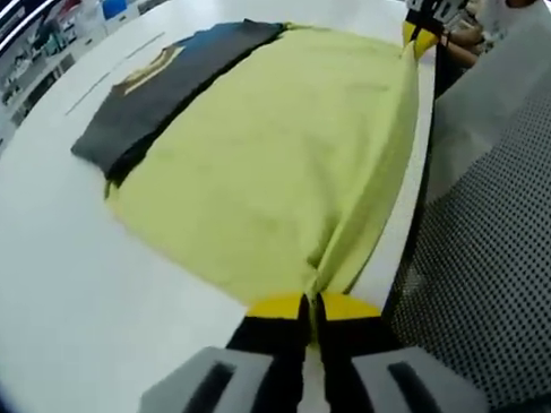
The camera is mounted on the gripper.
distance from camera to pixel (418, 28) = 0.21 metres.
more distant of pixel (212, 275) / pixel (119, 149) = Pixel (119, 149).
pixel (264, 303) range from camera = 0.11 metres.
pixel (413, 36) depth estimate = 0.22 metres.
